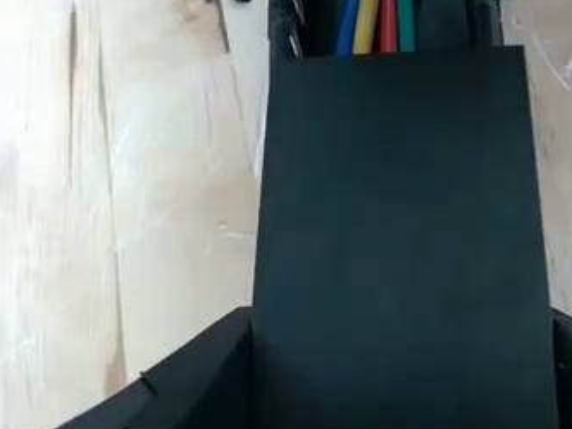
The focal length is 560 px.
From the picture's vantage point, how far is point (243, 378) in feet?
0.27

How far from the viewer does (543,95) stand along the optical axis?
0.14 meters

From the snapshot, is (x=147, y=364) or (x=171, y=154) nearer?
(x=147, y=364)

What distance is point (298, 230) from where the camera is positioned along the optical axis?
0.302ft

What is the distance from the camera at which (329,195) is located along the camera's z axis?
0.09m

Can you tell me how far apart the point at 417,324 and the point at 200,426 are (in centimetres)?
3.5

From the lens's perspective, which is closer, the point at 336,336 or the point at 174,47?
the point at 336,336

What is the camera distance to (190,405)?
6.5 centimetres

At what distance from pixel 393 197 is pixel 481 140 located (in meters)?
0.02

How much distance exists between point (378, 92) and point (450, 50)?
15 mm

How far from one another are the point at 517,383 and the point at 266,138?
58 mm

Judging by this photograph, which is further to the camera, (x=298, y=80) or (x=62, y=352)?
(x=62, y=352)

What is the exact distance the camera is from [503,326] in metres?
0.08

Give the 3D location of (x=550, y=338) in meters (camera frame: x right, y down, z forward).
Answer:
(0.041, 0.019, 0.081)

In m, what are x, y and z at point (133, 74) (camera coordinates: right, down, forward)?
(-0.046, -0.043, 0.178)

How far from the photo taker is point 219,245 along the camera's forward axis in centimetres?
15.1

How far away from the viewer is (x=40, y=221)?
16.8 centimetres
